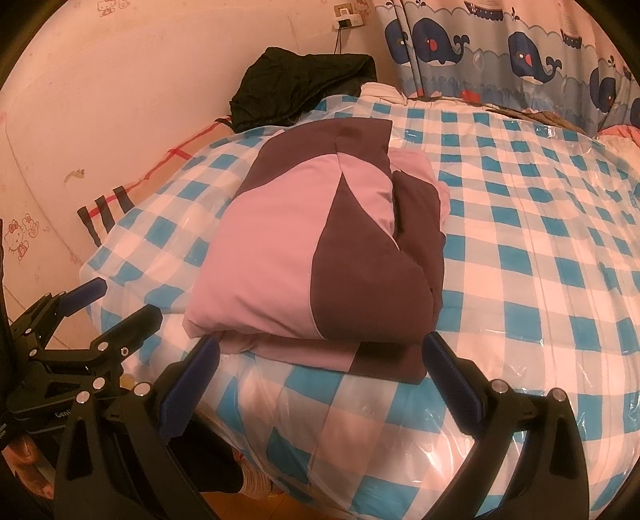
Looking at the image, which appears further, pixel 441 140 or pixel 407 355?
pixel 441 140

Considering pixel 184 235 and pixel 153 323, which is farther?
pixel 184 235

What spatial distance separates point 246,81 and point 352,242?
0.860m

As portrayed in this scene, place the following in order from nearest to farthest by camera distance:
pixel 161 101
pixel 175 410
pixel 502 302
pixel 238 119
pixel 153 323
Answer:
pixel 175 410
pixel 153 323
pixel 502 302
pixel 161 101
pixel 238 119

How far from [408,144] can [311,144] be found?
1.456 ft

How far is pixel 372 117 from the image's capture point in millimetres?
624

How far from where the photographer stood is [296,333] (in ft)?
0.589

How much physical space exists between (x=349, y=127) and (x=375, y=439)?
0.343 m

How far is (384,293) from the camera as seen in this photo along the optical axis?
0.498ft

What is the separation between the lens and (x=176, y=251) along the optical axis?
0.387 m

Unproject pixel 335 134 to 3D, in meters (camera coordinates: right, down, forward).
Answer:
(0.014, -0.162, 0.268)

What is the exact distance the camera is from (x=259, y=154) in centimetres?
35.9

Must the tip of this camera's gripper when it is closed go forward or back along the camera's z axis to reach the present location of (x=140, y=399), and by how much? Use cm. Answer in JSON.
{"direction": "back", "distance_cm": 7.4}

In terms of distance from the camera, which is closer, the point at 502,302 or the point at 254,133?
the point at 502,302

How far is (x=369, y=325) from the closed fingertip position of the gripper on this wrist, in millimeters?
37

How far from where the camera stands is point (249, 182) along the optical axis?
1.013 ft

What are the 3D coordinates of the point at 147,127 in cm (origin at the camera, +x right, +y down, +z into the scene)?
(-51.4, -41.0, 49.1)

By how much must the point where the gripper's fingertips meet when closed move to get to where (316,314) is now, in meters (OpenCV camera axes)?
(-0.006, -0.005, 0.035)

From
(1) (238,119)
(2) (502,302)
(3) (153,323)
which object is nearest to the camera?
(3) (153,323)

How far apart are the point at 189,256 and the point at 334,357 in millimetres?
316

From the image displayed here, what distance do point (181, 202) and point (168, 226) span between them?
0.196 feet

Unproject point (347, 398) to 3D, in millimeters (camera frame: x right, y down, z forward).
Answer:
(23, 128, 216)

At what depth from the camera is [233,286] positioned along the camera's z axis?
191mm

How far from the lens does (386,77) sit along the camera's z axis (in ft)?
2.667

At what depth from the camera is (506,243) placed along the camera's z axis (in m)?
0.302

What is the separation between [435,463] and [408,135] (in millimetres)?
735

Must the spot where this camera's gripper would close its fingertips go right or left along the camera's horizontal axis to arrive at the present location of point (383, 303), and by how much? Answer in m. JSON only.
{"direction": "right", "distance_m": 0.037}
